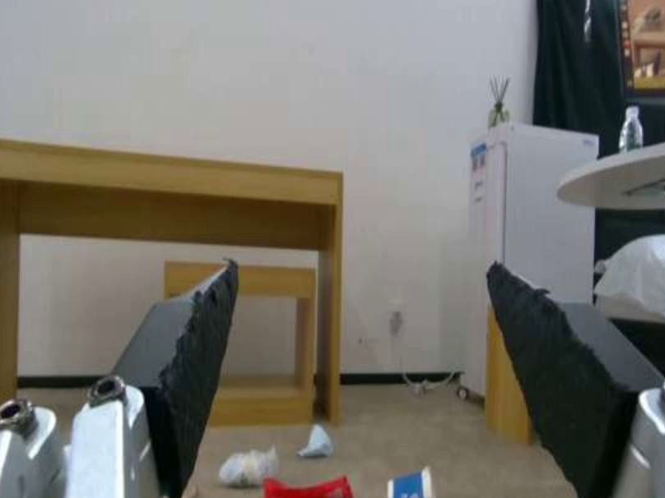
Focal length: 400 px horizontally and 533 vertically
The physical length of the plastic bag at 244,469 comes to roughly 15.9 cm.
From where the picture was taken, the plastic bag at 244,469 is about 107.4 cm away.
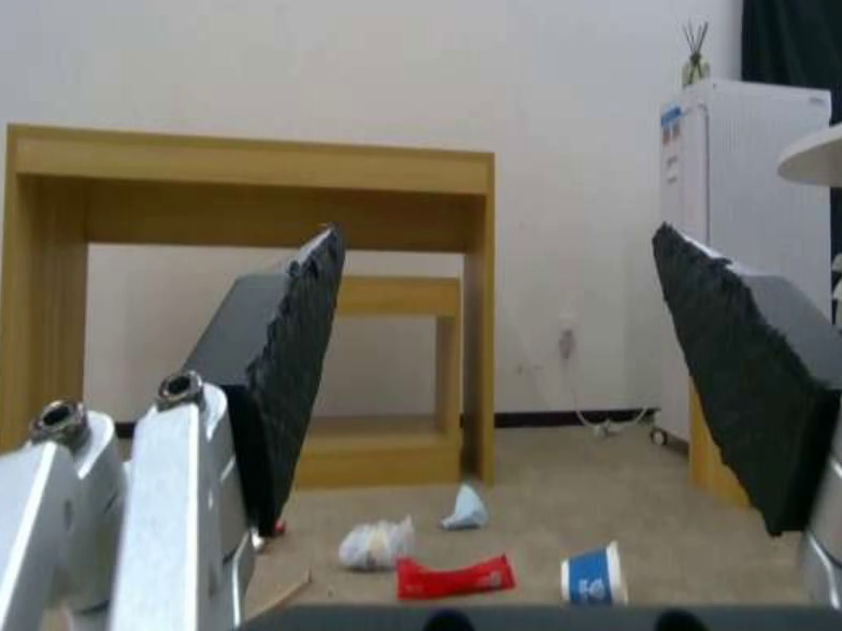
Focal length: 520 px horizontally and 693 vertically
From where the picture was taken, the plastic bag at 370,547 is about 106.8 cm away.
